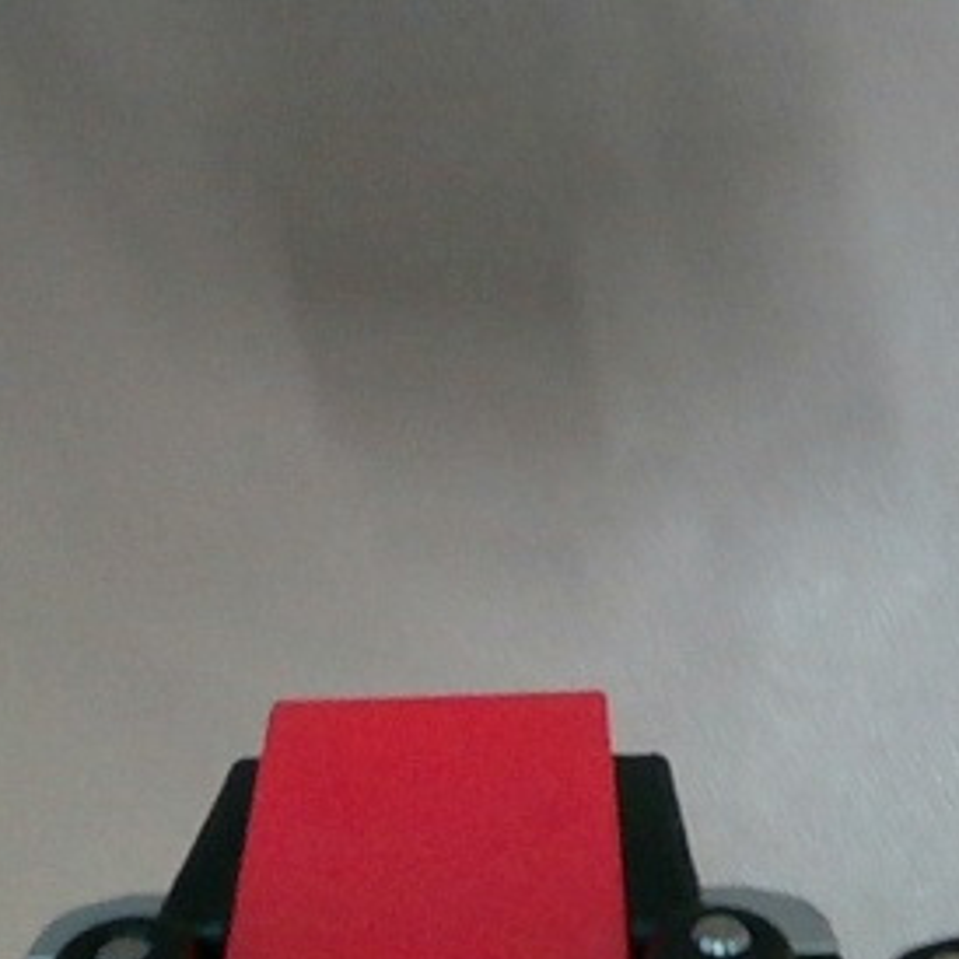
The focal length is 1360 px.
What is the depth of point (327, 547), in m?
0.254
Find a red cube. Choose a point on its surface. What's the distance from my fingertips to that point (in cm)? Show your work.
Where the fingertips would meet: at (451, 827), depth ≈ 16.4 cm
Red cube: at (432, 852), depth ≈ 12.4 cm
Forward = object depth − fingertip depth = 12.4 − 16.4 = -4.0 cm
Right of the fingertips ≈ 0.1 cm
Down from the fingertips ≈ -1.2 cm
Distance = √(forward² + right² + down²) = √((-4.0)² + 0.1² + (-1.2)²) = 4.2 cm
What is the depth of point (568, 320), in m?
0.243
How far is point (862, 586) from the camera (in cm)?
24.2
